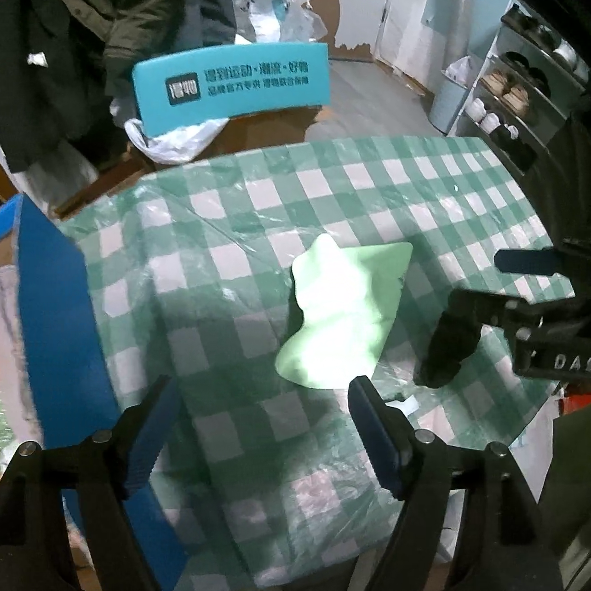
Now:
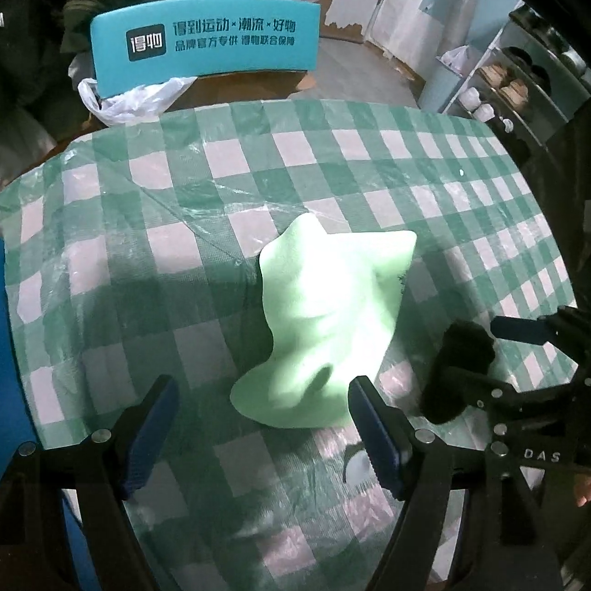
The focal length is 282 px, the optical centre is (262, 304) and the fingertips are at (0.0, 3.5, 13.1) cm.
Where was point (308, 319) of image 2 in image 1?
[328, 308]
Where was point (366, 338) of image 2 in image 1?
[372, 325]
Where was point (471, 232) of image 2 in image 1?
[464, 238]
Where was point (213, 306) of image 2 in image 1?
[260, 301]
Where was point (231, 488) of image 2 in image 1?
[274, 434]
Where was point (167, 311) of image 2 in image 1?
[228, 305]
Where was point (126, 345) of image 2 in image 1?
[200, 328]
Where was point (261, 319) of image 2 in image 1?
[295, 311]
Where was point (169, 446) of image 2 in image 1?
[231, 399]
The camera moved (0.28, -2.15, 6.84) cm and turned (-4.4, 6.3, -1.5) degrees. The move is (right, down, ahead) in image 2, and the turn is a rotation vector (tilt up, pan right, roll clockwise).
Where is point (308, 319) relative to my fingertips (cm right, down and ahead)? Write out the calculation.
Match in image 1: (328, 308)
Lens distortion: small
Without the rotation = (328, 308) rotated by (4.4, -6.3, 1.5) degrees = (296, 288)
Shift in y = 288 − 319 = -31 px
Pixels from centre = 288 − 304 = -16 px
Depth = (focal length × move down − pixels from centre × move ahead) ÷ shift = (282 × (-2.15) − (-16) × 6.84) ÷ (-31) = (-606.3 − (-109.44)) ÷ (-31) = -496.86 ÷ (-31) = 16.0 cm
Right of the camera = (x − centre x) × depth ÷ focal length = (308 − 262) × 16.0 ÷ 282 = 2.6 cm
Down from the camera = (y − centre y) × depth ÷ focal length = (319 − 304) × 16.0 ÷ 282 = 0.9 cm
From the fingertips = (right, down, depth) − fingertips = (2.6, 0.9, 16.0) − (0.0, 3.5, 13.1) = (2.6, -2.6, 2.9) cm
Is that point where the fingertips would close? no
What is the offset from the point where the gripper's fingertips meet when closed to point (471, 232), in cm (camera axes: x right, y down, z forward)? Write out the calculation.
Match in image 1: (464, 238)
Lens distortion: large, but it mostly cancels out here
Without the rotation = (464, 238) rotated by (4.4, -6.3, 1.5) degrees = (425, 225)
Shift in x = 425 − 471 = -46 px
Pixels from centre = 425 − 262 = 163 px
Depth = (focal length × move right − pixels from centre × move ahead) ÷ shift = (282 × 0.28 − 163 × 6.84) ÷ (-46) = (78.96 − 1114.92) ÷ (-46) = -1035.96 ÷ (-46) = 22.5 cm
Right of the camera ≈ 21.6 cm
Down from the camera ≈ -7.4 cm
From the fingertips = (right, down, depth) − fingertips = (21.6, -7.4, 22.5) − (0.0, 3.5, 13.1) = (21.6, -10.9, 9.4) cm
Is that point where the fingertips would close? no
